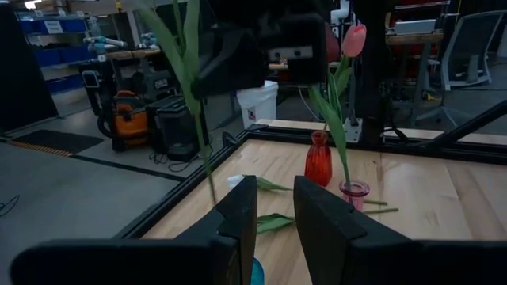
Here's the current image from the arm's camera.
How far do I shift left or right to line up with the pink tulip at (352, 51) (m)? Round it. 0.14m to the right
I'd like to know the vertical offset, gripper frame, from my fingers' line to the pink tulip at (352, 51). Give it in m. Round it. 0.06m up
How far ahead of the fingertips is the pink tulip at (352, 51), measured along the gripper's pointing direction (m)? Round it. roughly 0.34m
